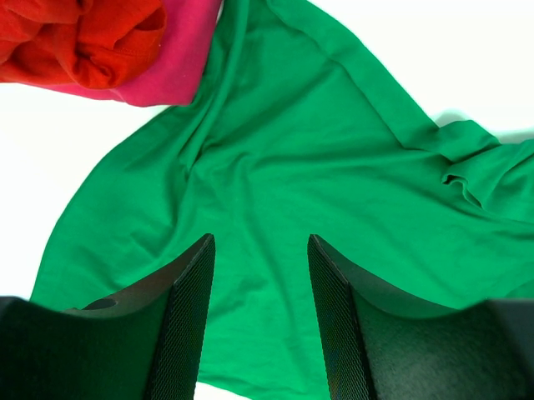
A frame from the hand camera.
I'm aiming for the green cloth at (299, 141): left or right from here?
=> right
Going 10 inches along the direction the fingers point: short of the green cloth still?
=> no
